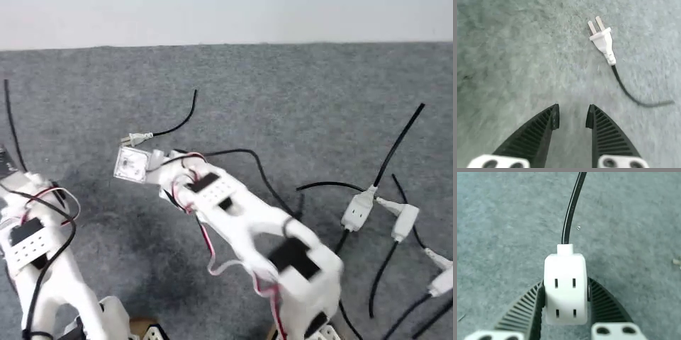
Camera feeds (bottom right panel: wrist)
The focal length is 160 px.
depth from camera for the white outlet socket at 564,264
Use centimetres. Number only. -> 10.9
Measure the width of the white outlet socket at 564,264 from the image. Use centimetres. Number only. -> 3.0
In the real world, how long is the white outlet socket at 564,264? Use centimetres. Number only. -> 5.6
